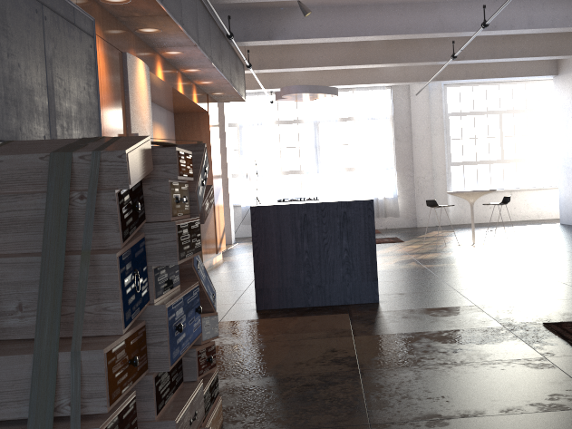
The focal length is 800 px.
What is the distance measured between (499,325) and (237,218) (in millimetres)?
15735

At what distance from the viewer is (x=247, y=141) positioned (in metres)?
21.2

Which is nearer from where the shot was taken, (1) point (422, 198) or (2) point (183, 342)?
(2) point (183, 342)

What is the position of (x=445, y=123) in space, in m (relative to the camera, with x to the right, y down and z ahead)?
(4.25, -2.42, 21.10)

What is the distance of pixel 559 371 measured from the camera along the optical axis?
168 inches

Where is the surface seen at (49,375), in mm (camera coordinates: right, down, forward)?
(-627, 429, 2233)

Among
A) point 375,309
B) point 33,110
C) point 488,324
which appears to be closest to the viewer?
point 33,110

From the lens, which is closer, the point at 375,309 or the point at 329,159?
the point at 375,309

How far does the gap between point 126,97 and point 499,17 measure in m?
7.15

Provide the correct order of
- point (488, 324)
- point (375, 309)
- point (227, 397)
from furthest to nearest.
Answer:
point (375, 309) → point (488, 324) → point (227, 397)

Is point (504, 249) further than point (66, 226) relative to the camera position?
Yes

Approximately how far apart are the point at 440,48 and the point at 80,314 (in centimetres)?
1398

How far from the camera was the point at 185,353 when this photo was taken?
3.10m

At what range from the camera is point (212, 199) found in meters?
3.73

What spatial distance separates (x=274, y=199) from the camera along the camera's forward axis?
21041 mm

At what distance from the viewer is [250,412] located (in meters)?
3.96

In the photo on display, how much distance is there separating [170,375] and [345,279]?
178 inches

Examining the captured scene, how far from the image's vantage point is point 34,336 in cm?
227

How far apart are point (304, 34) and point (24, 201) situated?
416 inches

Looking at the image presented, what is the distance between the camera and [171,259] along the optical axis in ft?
9.27

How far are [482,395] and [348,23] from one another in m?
9.51

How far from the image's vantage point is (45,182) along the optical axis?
2498mm

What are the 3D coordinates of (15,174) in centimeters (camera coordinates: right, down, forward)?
(-80, -12, 250)
